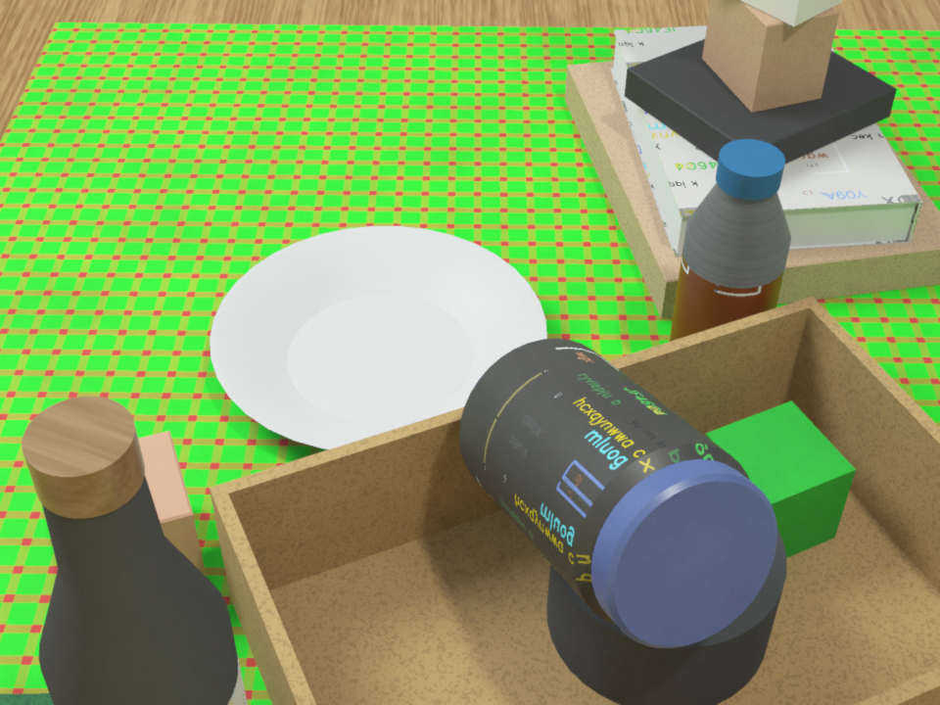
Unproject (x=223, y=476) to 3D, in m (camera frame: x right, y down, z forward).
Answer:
(-0.121, 0.061, 0.657)

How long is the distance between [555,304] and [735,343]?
14.6 centimetres

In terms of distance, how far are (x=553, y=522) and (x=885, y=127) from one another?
1.697ft

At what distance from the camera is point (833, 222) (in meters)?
0.736

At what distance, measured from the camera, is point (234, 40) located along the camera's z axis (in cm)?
96.0

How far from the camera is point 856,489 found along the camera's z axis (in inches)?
25.37

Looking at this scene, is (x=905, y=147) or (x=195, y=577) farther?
(x=905, y=147)

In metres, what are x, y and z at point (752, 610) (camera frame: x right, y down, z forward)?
(0.114, 0.104, 0.539)

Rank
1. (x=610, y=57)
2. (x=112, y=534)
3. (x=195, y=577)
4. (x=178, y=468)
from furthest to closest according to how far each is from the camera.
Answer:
(x=610, y=57) > (x=178, y=468) > (x=195, y=577) > (x=112, y=534)

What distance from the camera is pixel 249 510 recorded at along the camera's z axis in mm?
563

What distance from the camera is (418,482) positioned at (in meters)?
0.598

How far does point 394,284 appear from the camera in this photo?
0.753 metres

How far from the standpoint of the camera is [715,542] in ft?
1.520

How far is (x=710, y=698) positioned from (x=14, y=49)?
2160 millimetres

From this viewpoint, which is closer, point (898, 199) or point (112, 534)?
point (112, 534)

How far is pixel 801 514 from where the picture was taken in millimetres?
598

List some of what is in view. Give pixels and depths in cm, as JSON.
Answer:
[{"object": "jar", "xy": [619, 493], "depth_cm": 46.0}, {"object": "bottle", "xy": [733, 242], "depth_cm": 62.1}]

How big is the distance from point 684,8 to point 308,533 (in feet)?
6.927
